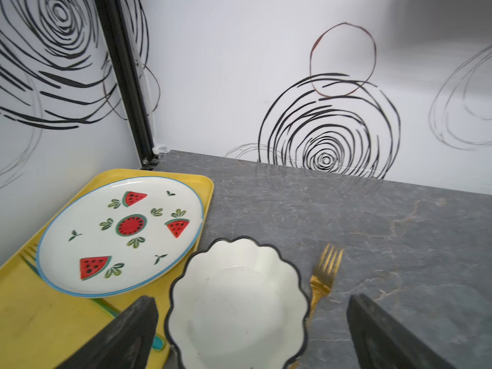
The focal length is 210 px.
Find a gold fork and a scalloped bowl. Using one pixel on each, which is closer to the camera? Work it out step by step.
Gold fork: at (327, 267), depth ≈ 28.8 cm
Scalloped bowl: at (237, 315), depth ≈ 22.7 cm
Depths: 22.7 < 28.8
Answer: scalloped bowl
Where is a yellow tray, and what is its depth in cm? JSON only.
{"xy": [24, 326], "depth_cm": 21.2}
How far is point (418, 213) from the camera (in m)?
0.391
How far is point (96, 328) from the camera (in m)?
0.215
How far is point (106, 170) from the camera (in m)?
0.402
